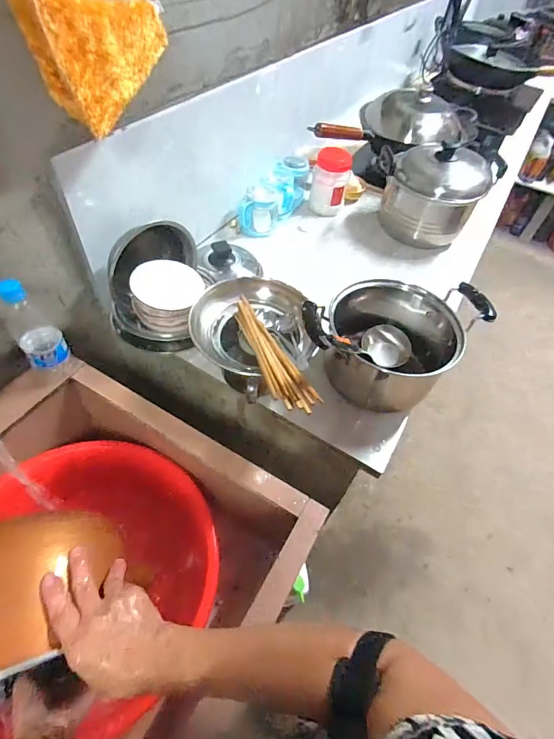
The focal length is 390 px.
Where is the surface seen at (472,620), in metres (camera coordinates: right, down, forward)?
(0.620, 0.794, 1.231)

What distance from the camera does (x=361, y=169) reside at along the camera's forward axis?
4.482 ft

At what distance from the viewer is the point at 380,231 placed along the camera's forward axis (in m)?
1.086

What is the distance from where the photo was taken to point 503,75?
5.563 ft

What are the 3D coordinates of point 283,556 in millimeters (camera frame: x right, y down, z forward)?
(9, 258, 537)

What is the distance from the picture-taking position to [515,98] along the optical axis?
5.555 ft

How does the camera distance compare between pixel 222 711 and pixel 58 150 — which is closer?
pixel 222 711

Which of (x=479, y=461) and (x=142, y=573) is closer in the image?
(x=142, y=573)

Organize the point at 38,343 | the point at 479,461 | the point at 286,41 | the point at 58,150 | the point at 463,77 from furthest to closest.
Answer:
the point at 463,77 → the point at 479,461 → the point at 286,41 → the point at 38,343 → the point at 58,150

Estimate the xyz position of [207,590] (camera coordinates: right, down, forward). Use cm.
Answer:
(-10.2, 32.4, 56.9)

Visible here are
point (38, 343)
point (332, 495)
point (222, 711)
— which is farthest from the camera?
point (332, 495)

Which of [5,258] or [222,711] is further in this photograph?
[5,258]

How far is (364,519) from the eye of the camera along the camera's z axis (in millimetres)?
1417

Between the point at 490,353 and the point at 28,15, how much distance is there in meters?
2.336

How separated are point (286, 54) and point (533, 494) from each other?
1618 millimetres

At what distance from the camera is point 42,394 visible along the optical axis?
0.669 meters

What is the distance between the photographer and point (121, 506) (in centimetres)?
69.6

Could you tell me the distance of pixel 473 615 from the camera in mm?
1239

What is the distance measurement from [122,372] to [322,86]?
1028 mm

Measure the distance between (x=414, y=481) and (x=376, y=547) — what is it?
0.908 ft

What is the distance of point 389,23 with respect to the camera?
1.402 m

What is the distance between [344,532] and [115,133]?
1343 millimetres

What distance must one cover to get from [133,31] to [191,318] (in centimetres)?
39.8
